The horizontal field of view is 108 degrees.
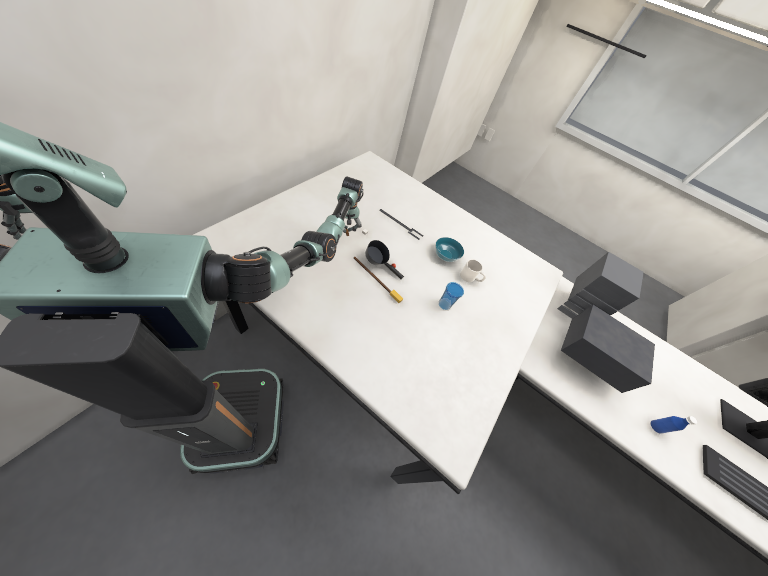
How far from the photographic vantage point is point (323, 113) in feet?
5.193

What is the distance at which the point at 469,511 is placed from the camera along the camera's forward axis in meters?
1.592

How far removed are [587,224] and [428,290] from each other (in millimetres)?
3075

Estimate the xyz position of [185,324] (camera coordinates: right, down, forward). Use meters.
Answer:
(-0.426, 0.078, 0.605)

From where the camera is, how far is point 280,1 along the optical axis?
108.2 cm

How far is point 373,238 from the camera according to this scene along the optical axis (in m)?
1.413

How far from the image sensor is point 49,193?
0.399 metres

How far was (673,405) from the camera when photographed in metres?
1.364

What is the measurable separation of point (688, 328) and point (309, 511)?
3326 millimetres

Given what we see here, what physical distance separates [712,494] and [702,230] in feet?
9.036

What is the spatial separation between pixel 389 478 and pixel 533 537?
868 mm

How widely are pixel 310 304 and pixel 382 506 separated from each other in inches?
48.11

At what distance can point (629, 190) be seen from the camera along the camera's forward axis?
2.901m

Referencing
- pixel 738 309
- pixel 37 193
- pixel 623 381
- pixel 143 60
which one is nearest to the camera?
pixel 37 193

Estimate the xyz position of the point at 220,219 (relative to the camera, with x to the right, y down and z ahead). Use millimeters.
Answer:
(-851, -356, 1465)

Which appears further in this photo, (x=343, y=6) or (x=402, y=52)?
(x=402, y=52)

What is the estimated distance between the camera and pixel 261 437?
4.548 feet

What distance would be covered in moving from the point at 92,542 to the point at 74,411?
24.42 inches

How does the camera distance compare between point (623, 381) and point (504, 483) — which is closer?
point (623, 381)

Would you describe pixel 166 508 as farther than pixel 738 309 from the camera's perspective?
No

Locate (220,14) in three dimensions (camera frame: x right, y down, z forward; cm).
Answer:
(-55.9, -93.5, 96.3)

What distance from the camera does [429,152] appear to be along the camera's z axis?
253.7cm

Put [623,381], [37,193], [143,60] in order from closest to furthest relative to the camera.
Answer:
[37,193], [143,60], [623,381]
